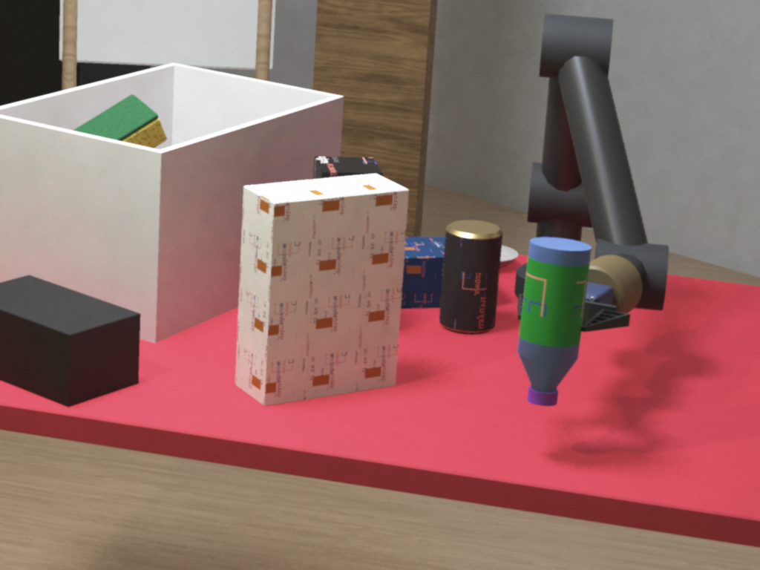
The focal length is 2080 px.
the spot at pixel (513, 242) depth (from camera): 16.8 feet
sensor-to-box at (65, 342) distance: 6.9 feet
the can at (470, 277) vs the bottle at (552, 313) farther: The can
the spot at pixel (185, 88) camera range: 8.8 feet
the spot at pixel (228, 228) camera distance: 7.9 feet
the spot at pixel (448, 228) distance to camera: 7.9 feet
